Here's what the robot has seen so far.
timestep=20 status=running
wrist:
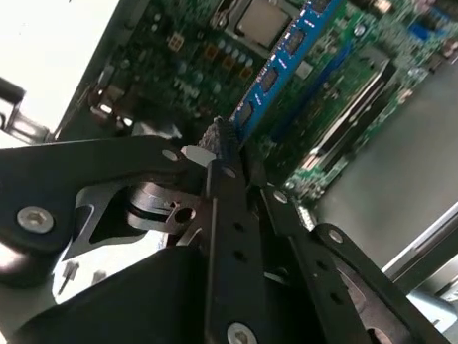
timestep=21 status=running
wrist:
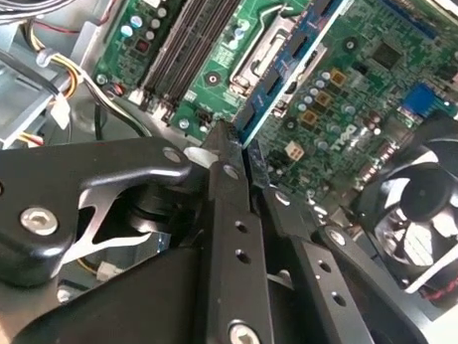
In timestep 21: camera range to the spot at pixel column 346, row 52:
30.4 cm
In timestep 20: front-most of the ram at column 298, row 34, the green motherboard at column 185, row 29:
the ram
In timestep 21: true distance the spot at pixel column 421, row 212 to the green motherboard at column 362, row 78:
11.9 cm
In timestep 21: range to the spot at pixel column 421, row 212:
25.0 cm
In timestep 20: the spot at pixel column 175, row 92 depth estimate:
35.9 cm
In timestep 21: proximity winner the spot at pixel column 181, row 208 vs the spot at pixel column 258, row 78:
the spot at pixel column 181, row 208
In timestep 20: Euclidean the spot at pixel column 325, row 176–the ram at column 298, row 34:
27.4 cm
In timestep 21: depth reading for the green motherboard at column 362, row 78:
31.5 cm
